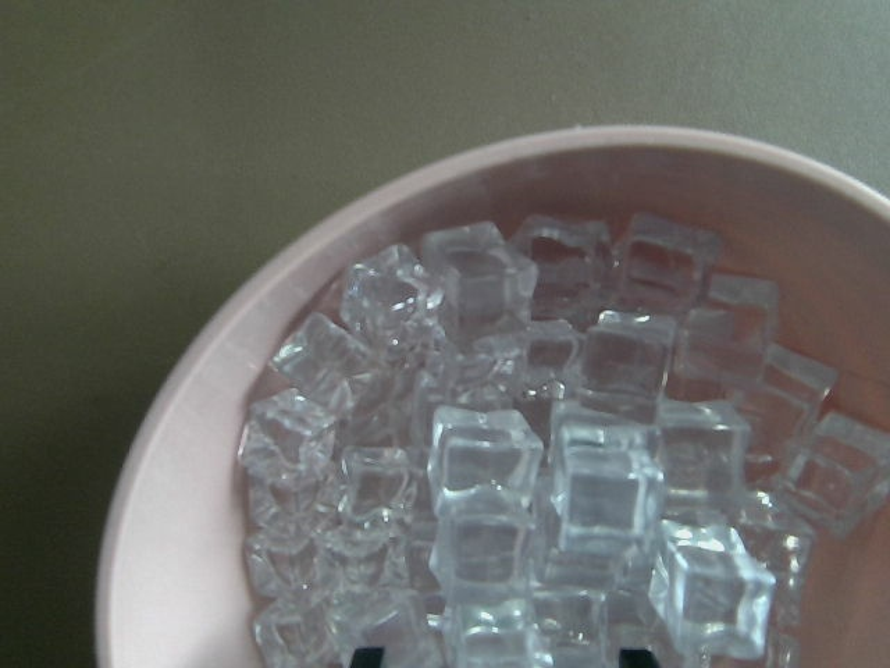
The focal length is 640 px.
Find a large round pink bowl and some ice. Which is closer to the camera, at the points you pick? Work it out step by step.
Large round pink bowl: pixel (798, 223), depth ≈ 13.7 cm
Ice: pixel (487, 279), depth ≈ 16.2 cm
Depths: 13.7 < 16.2
Answer: large round pink bowl
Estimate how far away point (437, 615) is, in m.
0.174
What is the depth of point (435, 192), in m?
0.119
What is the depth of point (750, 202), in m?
0.137
